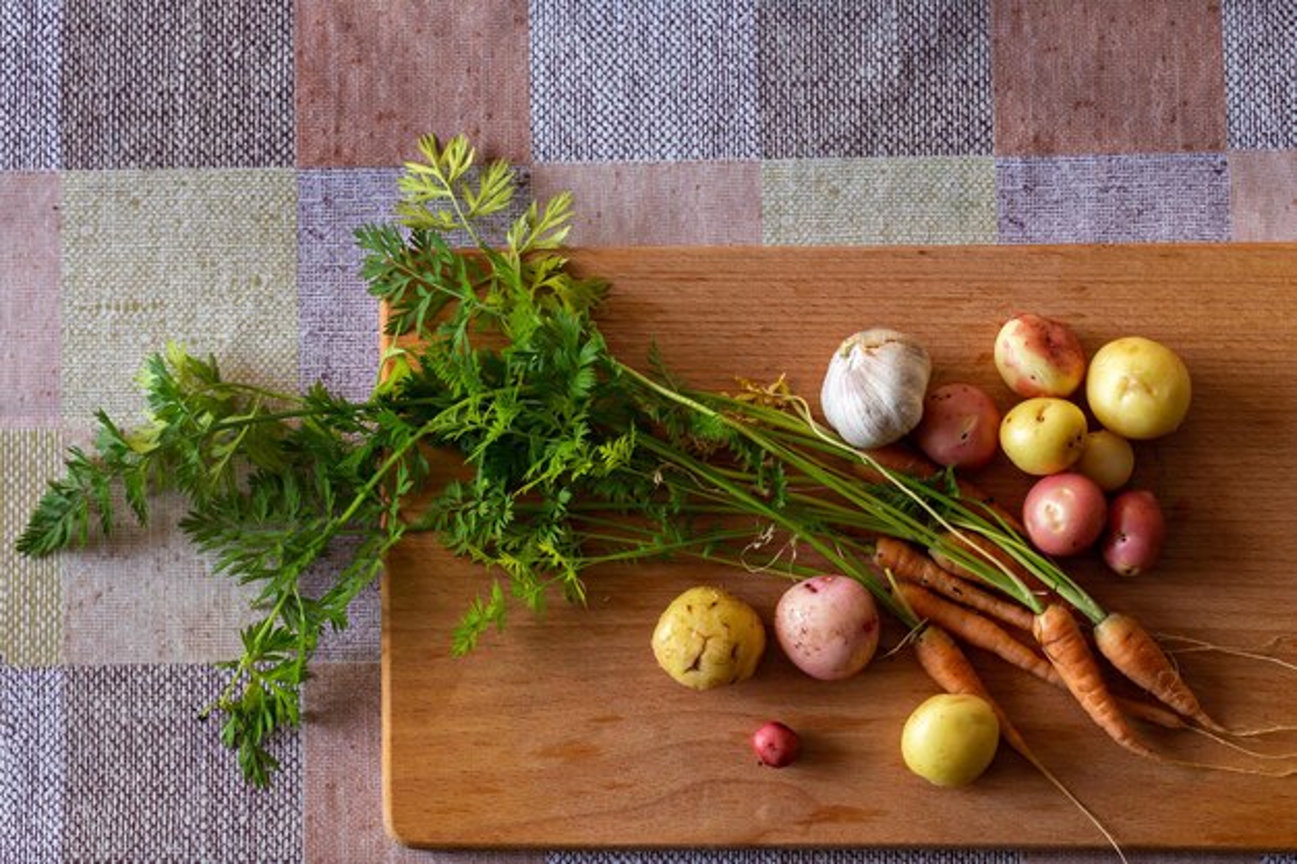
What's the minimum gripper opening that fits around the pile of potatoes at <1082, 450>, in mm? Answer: ~80 millimeters
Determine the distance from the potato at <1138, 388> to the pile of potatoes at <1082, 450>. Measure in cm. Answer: ~3.6 centimeters
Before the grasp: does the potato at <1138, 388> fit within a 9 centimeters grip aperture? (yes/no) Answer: yes
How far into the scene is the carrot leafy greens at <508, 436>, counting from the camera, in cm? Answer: ~86.6 centimeters
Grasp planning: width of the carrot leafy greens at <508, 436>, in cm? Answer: ~22.0 centimeters
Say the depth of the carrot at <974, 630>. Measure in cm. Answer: ~88.9 centimeters
